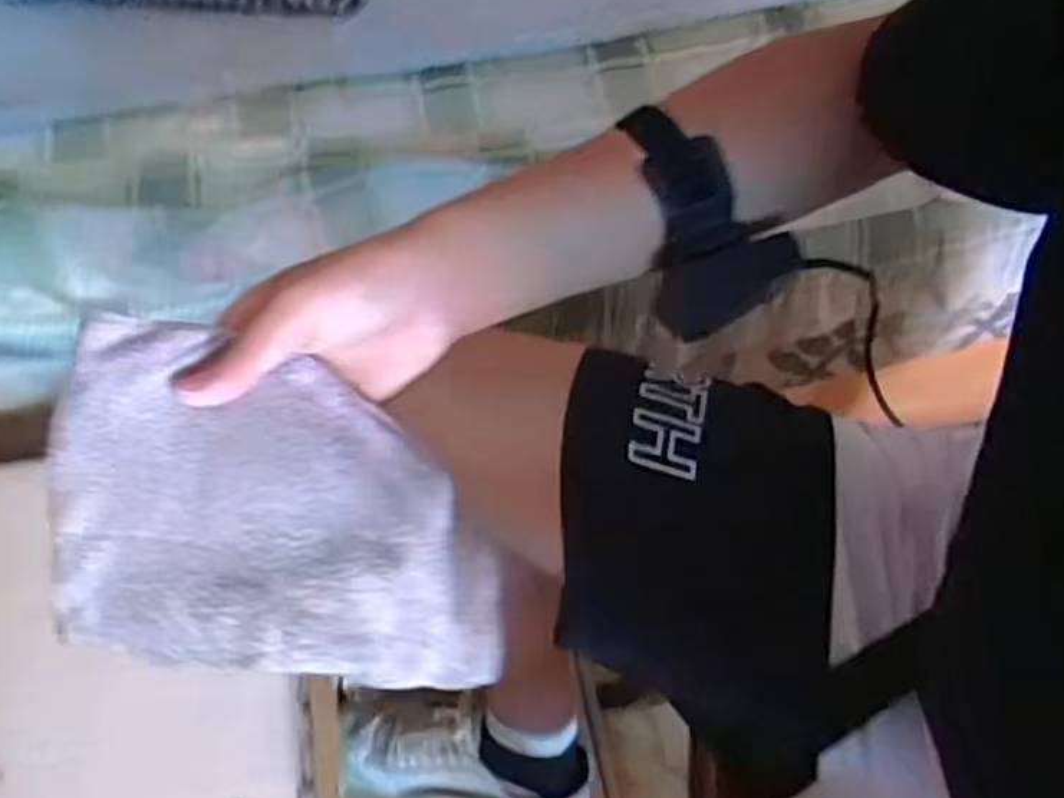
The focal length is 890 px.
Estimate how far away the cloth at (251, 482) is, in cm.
38.1
